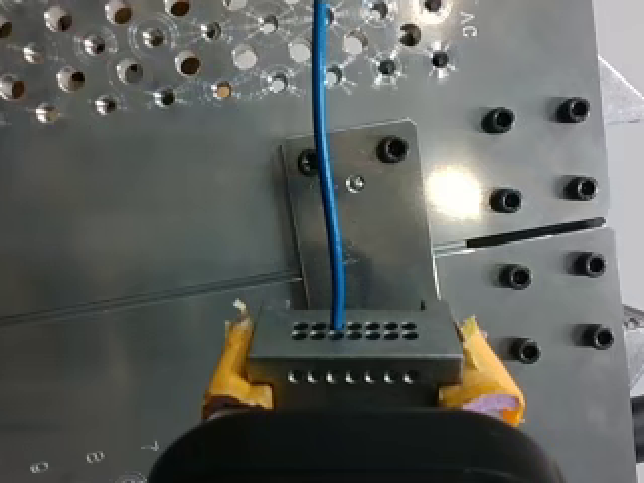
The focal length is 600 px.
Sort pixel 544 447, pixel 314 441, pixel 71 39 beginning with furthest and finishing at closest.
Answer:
1. pixel 544 447
2. pixel 71 39
3. pixel 314 441

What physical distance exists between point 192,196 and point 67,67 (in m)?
0.060

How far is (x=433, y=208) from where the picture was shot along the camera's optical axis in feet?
0.756

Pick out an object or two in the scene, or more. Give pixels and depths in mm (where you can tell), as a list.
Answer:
- small bracket plate [359, 216]: 223 mm
- grey connector block [355, 349]: 120 mm
- cable [323, 151]

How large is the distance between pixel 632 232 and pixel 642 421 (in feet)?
0.294

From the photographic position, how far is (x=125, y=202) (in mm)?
220

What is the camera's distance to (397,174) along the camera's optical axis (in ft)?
0.732

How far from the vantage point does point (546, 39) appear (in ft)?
0.749

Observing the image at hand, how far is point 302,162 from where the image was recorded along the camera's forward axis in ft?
0.719

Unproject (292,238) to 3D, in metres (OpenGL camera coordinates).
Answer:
(-0.011, 0.001, -0.226)

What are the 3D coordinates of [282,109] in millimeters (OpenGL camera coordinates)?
(-14, 48, -222)

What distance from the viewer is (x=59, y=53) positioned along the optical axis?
21.4 centimetres

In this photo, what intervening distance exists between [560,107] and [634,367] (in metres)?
0.119

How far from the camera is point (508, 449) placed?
2.98 inches

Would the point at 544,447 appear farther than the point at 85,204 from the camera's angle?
Yes

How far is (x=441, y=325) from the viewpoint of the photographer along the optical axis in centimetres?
12.8

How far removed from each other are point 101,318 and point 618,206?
0.741ft

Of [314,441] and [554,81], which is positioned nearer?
[314,441]
